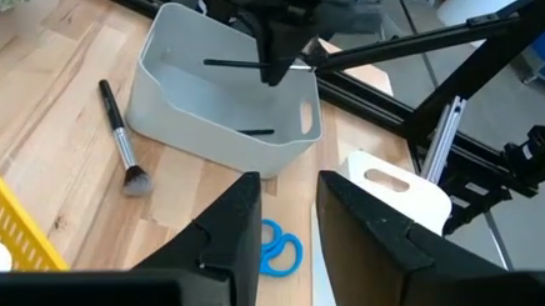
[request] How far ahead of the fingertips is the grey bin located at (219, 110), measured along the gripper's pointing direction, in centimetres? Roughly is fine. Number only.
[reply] 37
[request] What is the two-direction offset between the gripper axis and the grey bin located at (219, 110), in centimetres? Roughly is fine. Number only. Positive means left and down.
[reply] (6, 10)
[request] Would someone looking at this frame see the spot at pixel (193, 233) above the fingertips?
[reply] no
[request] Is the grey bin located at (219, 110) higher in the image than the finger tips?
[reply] yes
